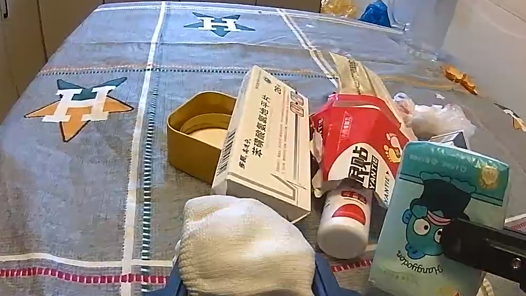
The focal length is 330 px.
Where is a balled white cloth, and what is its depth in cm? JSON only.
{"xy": [247, 267], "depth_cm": 9.6}
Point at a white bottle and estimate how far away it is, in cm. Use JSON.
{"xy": [345, 218], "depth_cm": 17.7}
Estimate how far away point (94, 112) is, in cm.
26.0
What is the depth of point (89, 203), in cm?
19.1
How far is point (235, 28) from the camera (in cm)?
45.5
